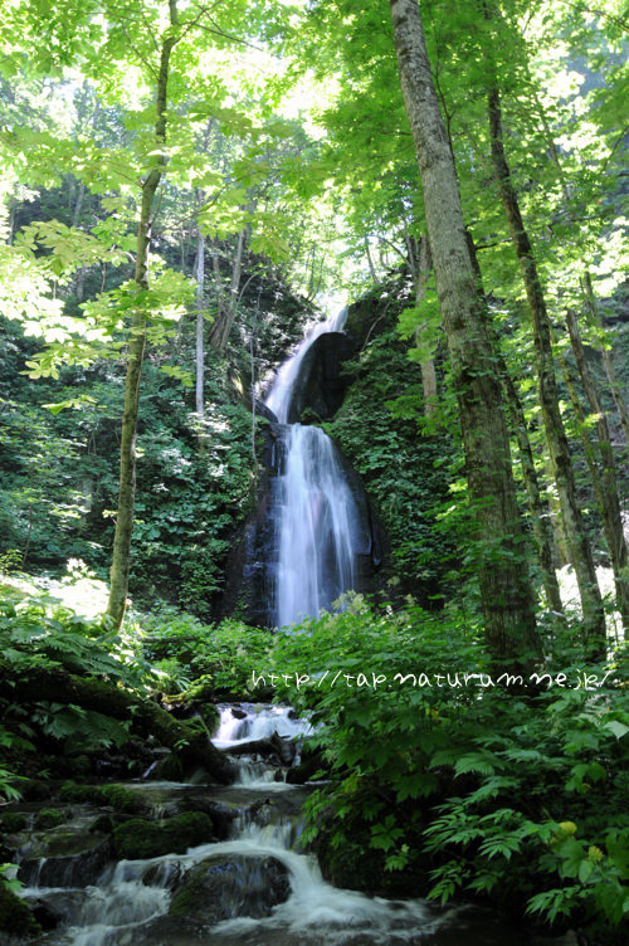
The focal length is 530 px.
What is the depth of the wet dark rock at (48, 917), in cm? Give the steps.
Endpoints: (35, 899), (55, 930)
Physical span ~ 22.6 cm
Span in pixels = sqrt((55 - 35)**2 + (930 - 899)**2) = 37 px
Distance from the camera = focal length * physical span / span in pixels = 530 * 22.6 / 37 = 323.7 cm
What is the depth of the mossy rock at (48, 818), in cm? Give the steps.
Endpoints: (34, 821), (65, 815)
Physical span ~ 24.1 cm
Span in pixels = sqrt((65 - 34)**2 + (821 - 815)**2) = 32 px
Distance from the camera = focal length * physical span / span in pixels = 530 * 24.1 / 32 = 399.2 cm
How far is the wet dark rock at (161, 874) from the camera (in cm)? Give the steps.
Endpoints: (142, 876), (183, 875)
Physical span ~ 28.3 cm
Span in pixels = sqrt((183 - 142)**2 + (876 - 875)**2) = 41 px
Distance from the camera = focal length * physical span / span in pixels = 530 * 28.3 / 41 = 365.8 cm
